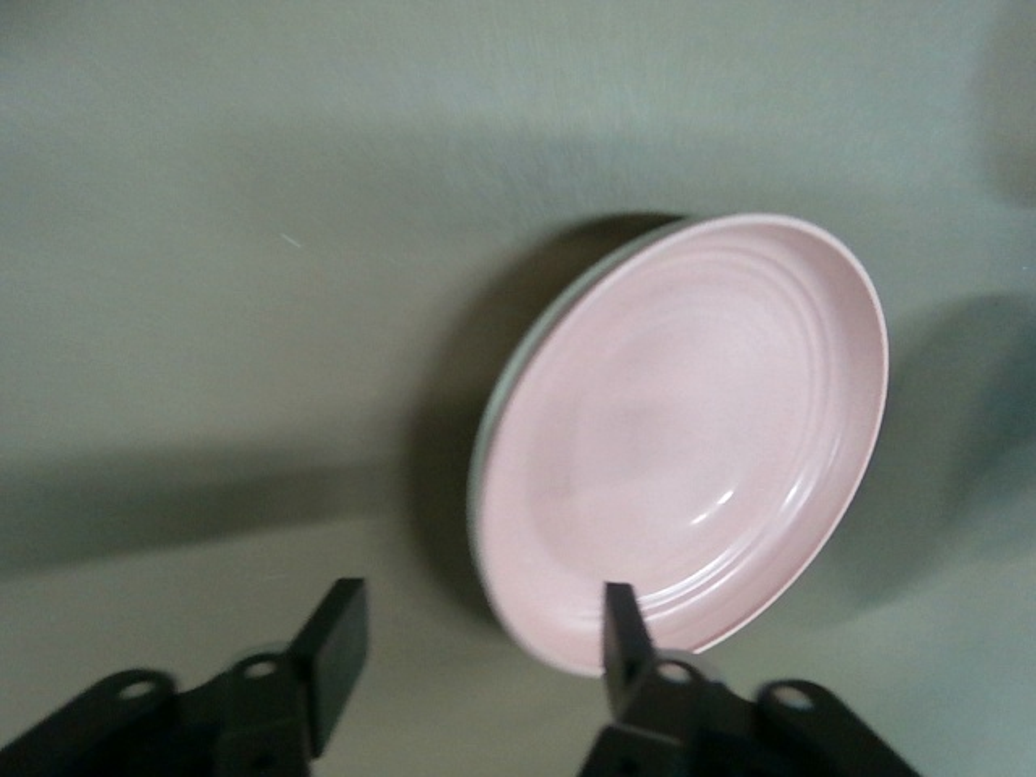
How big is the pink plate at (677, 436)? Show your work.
Actual span ≈ 19.0 cm
Edge pixels: (533, 653), (817, 228)
Span in the image = √((817 - 533)² + (653 - 228)²) = 511 px
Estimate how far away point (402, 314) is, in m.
0.210
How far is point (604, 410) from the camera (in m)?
0.242
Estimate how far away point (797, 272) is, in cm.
24.1
